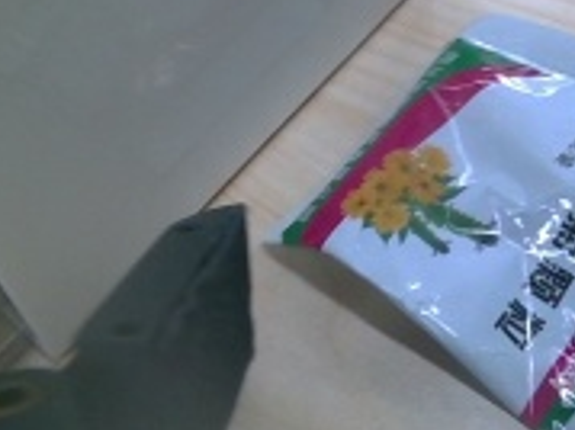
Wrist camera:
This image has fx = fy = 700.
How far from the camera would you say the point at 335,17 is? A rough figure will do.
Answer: Around 16 cm
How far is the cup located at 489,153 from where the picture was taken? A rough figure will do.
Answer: Not in the image
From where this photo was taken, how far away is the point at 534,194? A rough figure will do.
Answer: Around 12 cm
